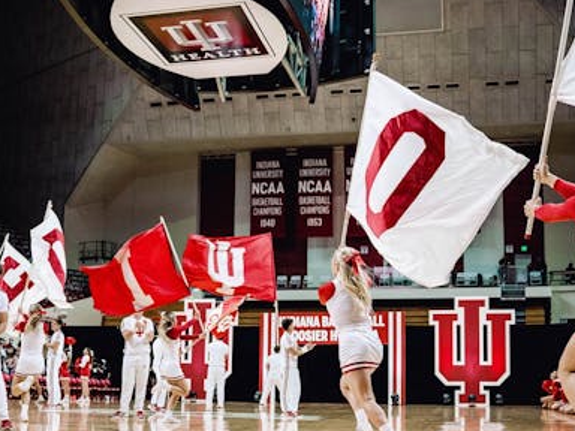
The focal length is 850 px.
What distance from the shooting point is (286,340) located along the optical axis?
16.7m

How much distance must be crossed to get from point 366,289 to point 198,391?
19336 mm

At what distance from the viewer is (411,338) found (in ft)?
82.5

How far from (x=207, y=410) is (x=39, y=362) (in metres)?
5.52

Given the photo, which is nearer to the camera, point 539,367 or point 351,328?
point 351,328

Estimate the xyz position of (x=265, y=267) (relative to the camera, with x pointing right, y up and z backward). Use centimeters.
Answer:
(-38, -91, -1505)

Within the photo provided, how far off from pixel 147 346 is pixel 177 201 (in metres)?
20.3

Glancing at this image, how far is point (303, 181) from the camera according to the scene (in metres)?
32.9

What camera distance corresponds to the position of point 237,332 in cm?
2639

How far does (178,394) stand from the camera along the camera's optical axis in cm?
1701

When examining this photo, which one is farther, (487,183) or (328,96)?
(328,96)

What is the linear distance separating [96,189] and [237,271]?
66.7ft

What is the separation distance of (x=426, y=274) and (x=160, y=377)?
28.3ft

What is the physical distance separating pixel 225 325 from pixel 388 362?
10785mm

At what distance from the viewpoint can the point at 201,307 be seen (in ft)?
89.1

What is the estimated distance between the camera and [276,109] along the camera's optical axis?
30972 millimetres

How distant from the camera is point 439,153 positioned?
24.9 feet

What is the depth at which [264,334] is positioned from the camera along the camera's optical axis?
81.7 ft

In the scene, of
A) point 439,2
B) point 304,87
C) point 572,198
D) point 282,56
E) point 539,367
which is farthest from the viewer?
point 439,2

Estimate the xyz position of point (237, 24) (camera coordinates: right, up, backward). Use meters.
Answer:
(-0.68, 2.58, -11.57)

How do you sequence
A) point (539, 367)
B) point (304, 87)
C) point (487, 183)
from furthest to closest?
1. point (539, 367)
2. point (304, 87)
3. point (487, 183)

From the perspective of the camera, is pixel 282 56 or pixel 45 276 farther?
pixel 45 276

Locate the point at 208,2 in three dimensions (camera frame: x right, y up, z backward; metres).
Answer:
(-1.02, 2.76, -11.05)
